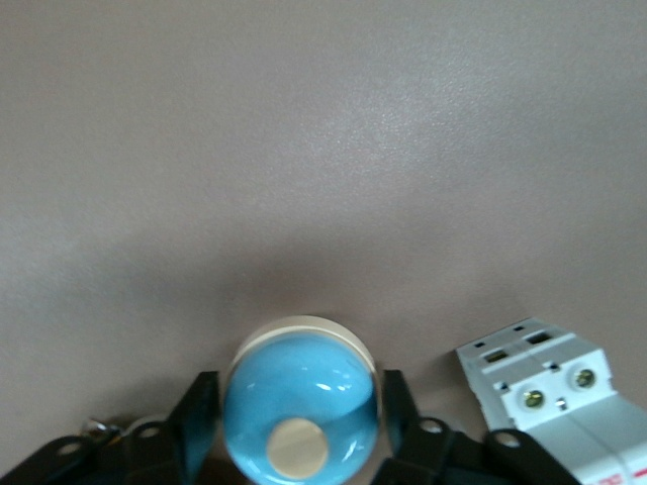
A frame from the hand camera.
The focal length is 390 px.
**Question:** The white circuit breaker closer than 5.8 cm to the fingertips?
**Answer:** No.

